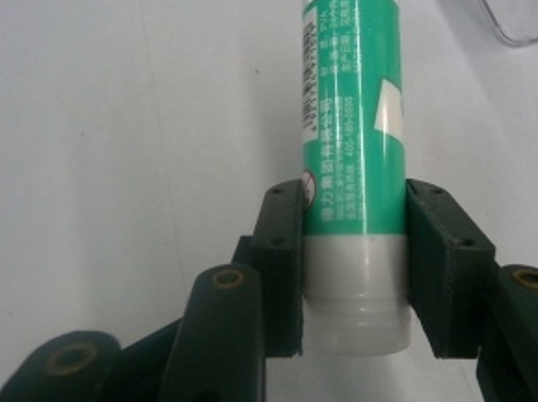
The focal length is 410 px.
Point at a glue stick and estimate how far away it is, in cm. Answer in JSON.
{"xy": [352, 110], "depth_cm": 7.8}
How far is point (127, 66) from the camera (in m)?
0.191
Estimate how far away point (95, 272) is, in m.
0.160
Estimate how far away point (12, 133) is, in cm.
18.1
